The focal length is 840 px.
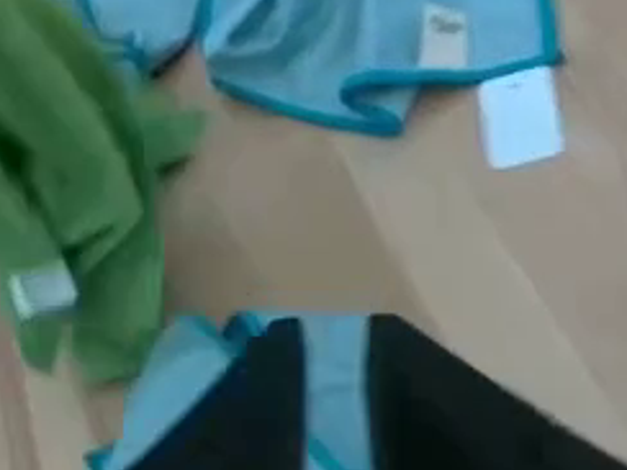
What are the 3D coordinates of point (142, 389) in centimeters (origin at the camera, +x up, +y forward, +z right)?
(-7.5, 40.5, -8.4)

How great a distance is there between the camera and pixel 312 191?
454 millimetres

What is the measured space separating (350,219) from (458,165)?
61 mm

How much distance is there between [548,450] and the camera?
71 millimetres

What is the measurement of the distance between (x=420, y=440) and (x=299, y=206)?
0.370 m

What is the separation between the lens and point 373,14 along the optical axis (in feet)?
1.440

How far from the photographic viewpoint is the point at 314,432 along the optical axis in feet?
1.197

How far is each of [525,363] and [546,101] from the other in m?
0.130

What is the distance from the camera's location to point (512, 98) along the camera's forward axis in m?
0.418

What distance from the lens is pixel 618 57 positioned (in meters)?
0.403

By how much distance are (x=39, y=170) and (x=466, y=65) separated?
8.69 inches

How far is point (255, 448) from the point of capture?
0.228ft

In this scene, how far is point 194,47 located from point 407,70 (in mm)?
172

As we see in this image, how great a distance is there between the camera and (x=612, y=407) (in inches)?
13.52

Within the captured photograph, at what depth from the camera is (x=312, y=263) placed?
1.430 feet

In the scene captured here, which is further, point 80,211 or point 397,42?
point 397,42

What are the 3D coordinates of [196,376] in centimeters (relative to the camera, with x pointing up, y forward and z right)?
(-6.8, 39.8, -5.7)

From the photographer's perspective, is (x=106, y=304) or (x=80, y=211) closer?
(x=80, y=211)

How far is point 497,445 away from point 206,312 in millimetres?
391

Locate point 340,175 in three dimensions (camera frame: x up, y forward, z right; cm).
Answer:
(3.2, 44.9, 1.3)
